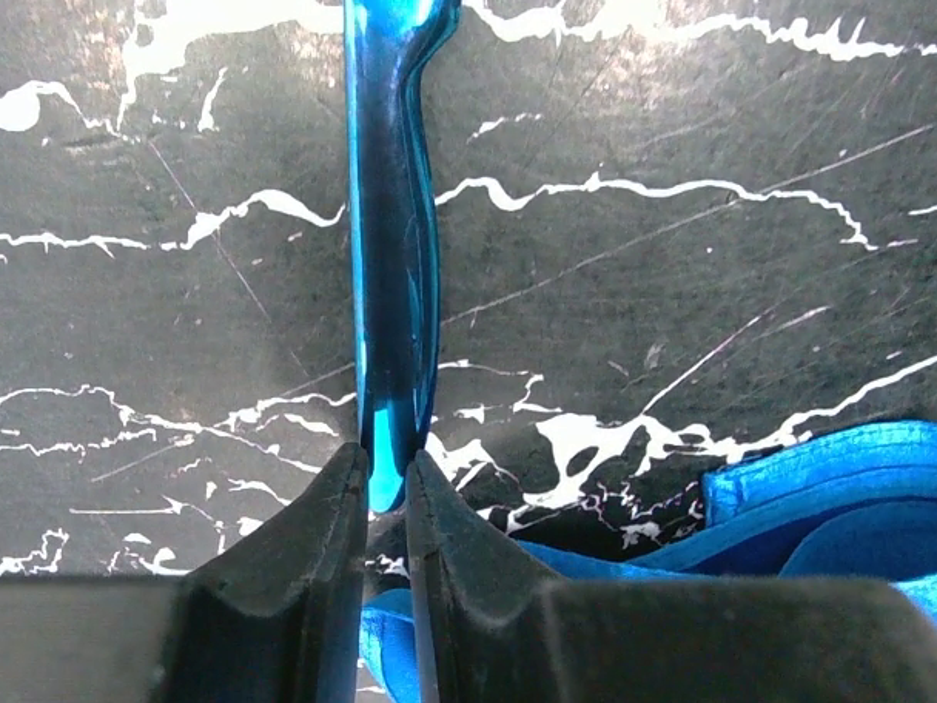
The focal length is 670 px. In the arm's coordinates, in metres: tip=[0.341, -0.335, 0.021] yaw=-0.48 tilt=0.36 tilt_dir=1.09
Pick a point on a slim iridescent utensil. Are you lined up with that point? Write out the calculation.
Slim iridescent utensil: pixel (395, 30)
Going straight down, the gripper lands at: (384, 453)
Offset right in the image ≈ 0.003 m
Offset up in the image ≈ 0.085 m
Image right, in the arm's axes = (cos(yaw), sin(yaw)) = (cos(-0.48), sin(-0.48)) = (0.887, -0.462)
Image up, in the arm's axes = (-sin(yaw), cos(yaw)) = (0.462, 0.887)
Move = offset right × image right + offset up × image up = 0.003 × (0.887, -0.462) + 0.085 × (0.462, 0.887) = (0.042, 0.074) m
New position = tip + move = (0.341, -0.335) + (0.042, 0.074) = (0.383, -0.261) m
Distance to move = √(0.042² + 0.074²) = 0.085 m
Lined up (within 0.02 m)? 0.085 ≥ 0.02, so no
